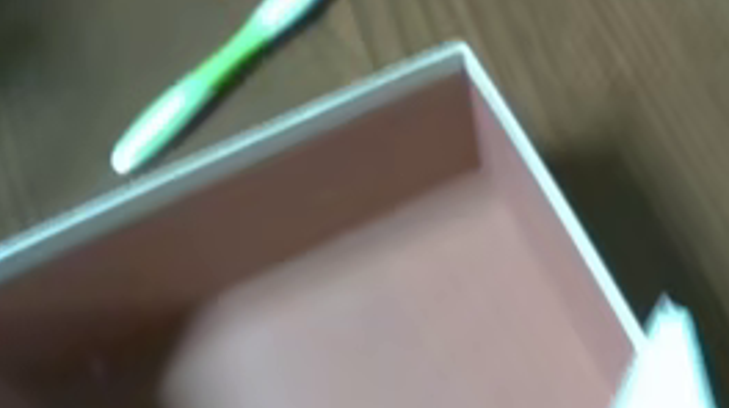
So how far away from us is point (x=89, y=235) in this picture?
0.289 m
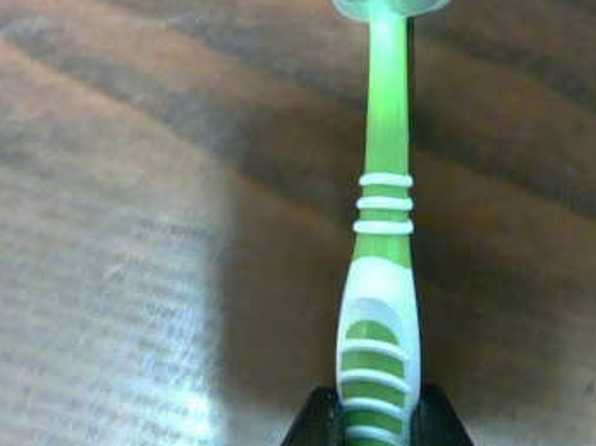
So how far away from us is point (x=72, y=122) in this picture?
0.102 m
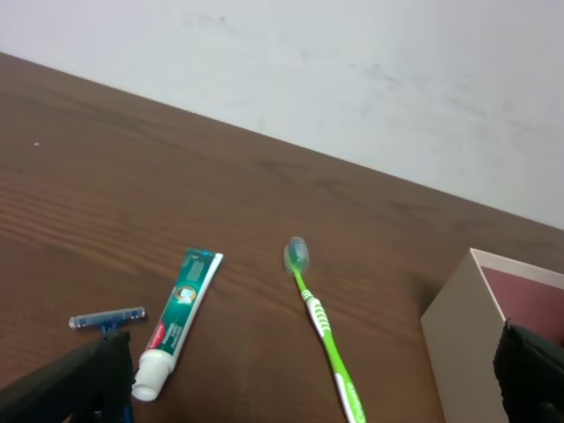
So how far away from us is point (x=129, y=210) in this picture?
0.381 m
